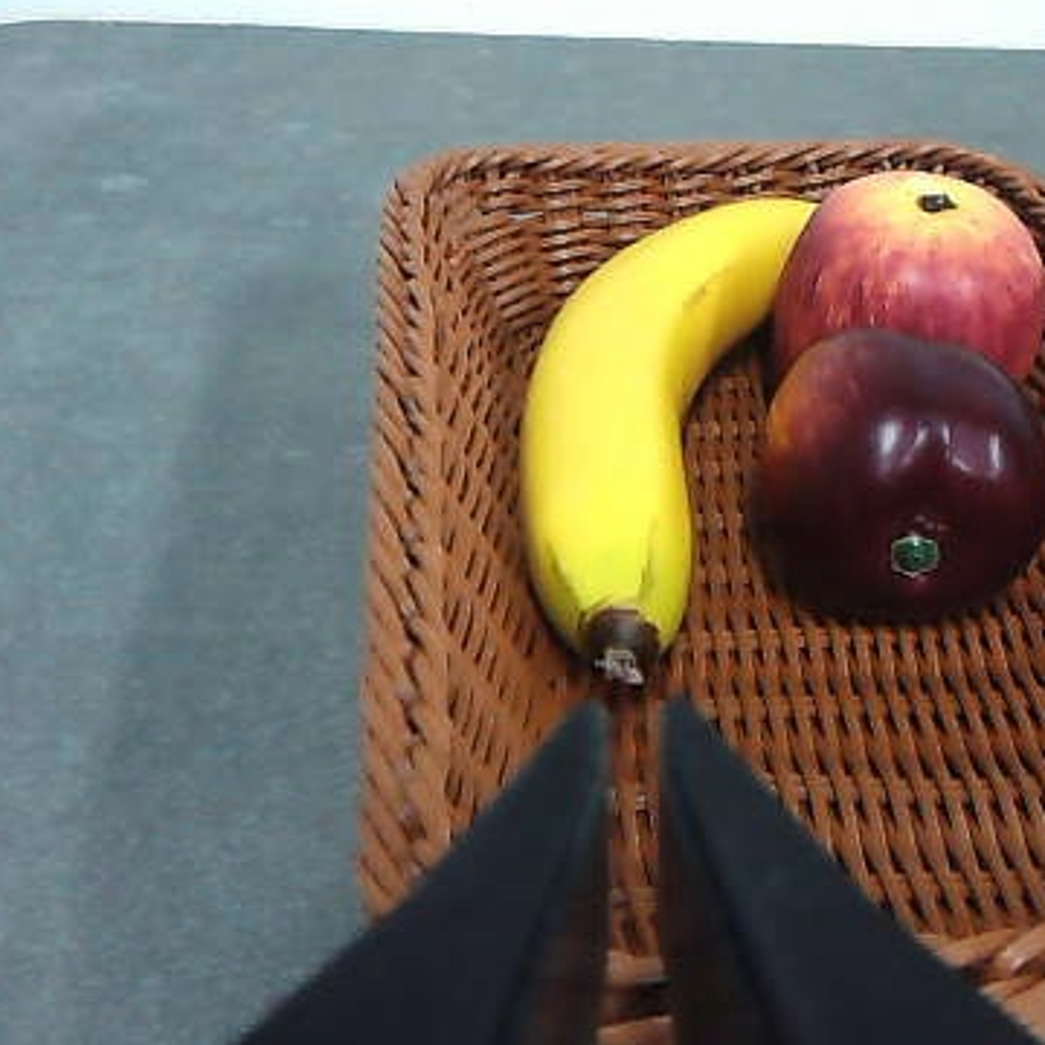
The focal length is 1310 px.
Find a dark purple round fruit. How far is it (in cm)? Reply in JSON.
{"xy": [904, 468], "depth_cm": 27.4}
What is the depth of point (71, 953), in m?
0.23
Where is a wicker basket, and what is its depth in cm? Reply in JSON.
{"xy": [471, 599], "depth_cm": 23.8}
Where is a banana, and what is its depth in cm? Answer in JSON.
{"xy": [628, 407], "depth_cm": 29.6}
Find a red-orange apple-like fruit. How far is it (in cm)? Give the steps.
Position in the image: (910, 265)
Edge pixels: (785, 270), (1043, 273)
Apparent size = √((1043 - 785)² + (273 - 270)²) = 258 px
Actual size ≈ 6.5 cm
Distance = focal length × actual size / apparent size = 1310 × 6.5 / 258 = 33.0 cm
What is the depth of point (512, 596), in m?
0.26
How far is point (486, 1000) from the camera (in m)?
0.07
